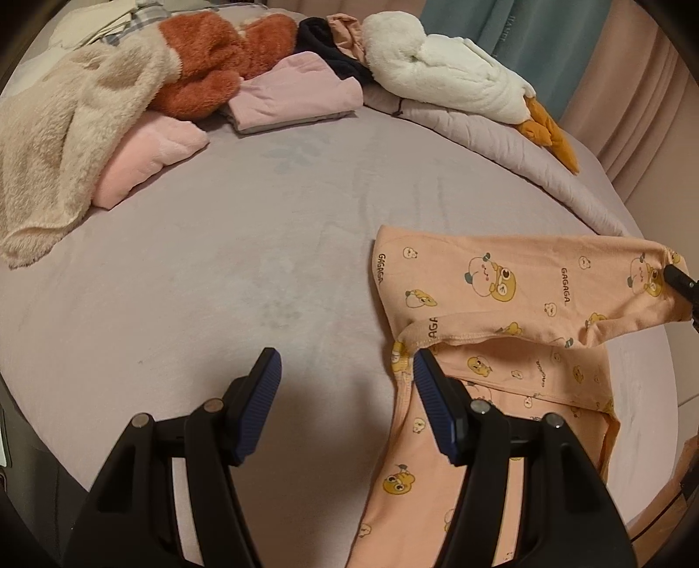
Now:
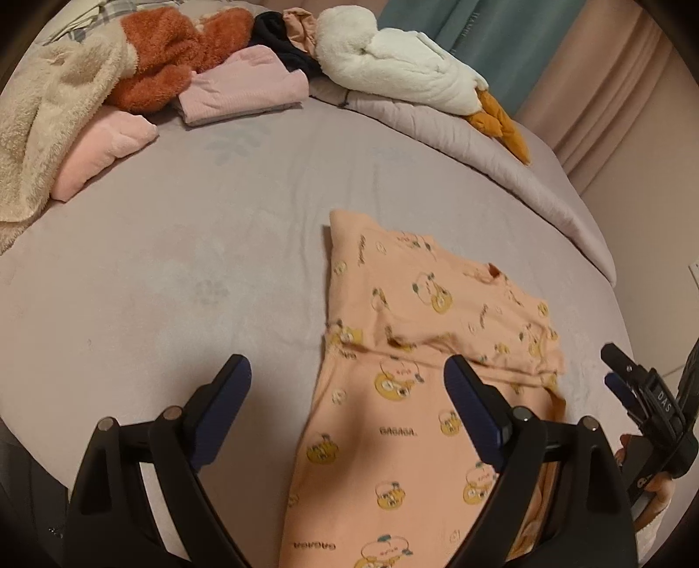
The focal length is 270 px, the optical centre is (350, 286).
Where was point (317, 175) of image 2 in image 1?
[383, 187]
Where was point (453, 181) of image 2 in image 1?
[512, 195]
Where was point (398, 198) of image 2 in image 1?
[464, 213]
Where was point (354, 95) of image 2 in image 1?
[408, 104]
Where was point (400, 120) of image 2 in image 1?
[455, 130]
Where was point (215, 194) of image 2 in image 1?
[278, 205]
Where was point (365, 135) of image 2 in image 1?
[423, 146]
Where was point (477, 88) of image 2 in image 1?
[525, 95]
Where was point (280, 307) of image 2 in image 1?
[357, 330]
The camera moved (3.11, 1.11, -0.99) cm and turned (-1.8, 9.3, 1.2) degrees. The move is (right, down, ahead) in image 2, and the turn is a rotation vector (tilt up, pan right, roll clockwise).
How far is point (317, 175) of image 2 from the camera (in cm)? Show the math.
In image 1: (383, 187)
Lens distortion: too large to triangulate
Depth ≈ 34.5 cm
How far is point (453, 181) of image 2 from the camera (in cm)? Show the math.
In image 1: (512, 195)
Lens distortion: too large to triangulate
Depth ≈ 48.0 cm
